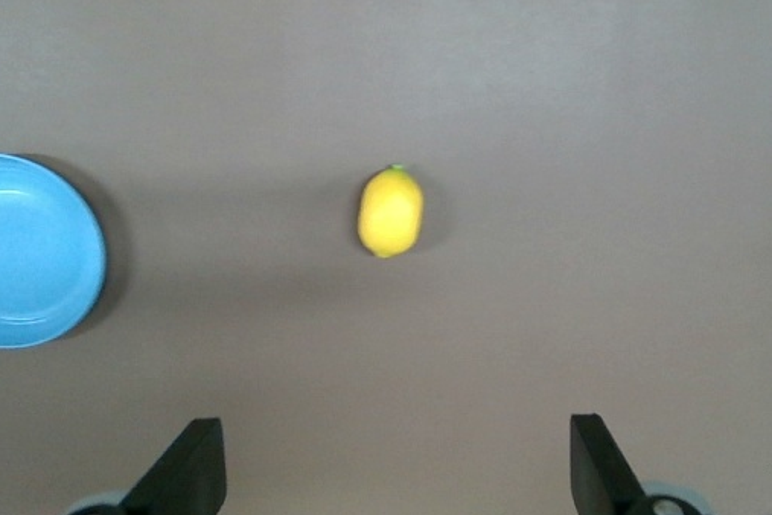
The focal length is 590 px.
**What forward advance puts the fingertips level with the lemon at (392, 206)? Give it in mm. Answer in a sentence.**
That'd be 401 millimetres.

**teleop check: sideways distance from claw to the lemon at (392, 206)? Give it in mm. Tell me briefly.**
Estimate: 29 millimetres left.

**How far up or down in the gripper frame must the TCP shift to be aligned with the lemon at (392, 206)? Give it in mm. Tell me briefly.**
A correction of 17 millimetres up.

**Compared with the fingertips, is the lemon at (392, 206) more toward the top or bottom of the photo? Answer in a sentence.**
The lemon at (392, 206) is closer to the top edge than the fingertips.

